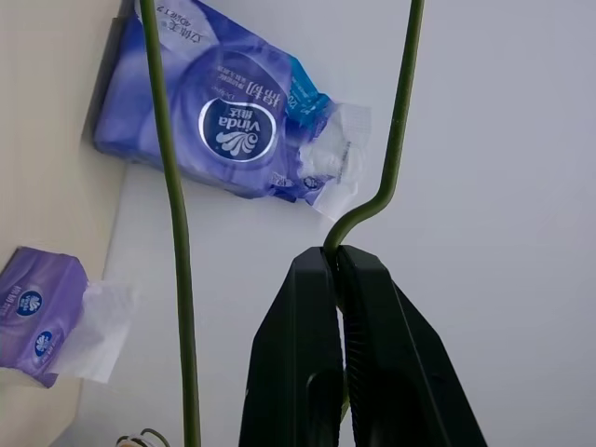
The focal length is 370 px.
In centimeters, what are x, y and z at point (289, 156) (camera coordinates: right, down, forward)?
(-0.8, -10.3, 56.0)

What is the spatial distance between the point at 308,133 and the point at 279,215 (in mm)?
152

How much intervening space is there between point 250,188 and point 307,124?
133 millimetres

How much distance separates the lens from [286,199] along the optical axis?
60.5 cm

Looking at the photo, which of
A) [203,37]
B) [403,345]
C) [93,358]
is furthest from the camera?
[203,37]

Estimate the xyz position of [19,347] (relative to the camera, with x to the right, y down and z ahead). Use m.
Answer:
(-0.249, 0.111, 0.327)

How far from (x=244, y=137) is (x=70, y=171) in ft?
0.75

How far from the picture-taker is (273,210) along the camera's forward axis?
635mm

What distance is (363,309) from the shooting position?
0.229 ft

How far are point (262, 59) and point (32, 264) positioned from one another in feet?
1.27

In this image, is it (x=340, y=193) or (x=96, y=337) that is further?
(x=340, y=193)

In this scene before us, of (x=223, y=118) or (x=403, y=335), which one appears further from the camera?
(x=223, y=118)

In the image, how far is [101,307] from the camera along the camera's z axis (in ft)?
1.33

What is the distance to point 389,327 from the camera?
66 mm

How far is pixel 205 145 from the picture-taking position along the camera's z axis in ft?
1.63

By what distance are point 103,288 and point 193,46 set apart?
0.33 metres

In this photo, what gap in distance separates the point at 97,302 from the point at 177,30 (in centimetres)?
35.5

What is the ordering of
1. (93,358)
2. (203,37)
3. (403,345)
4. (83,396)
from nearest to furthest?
(403,345)
(93,358)
(203,37)
(83,396)

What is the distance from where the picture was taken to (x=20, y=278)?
1.181ft

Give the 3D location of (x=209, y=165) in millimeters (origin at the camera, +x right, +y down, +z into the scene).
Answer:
(-115, -81, 502)

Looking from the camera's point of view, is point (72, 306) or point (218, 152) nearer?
point (72, 306)

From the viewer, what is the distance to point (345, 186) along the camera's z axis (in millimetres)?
605

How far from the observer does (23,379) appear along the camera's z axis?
0.35 m
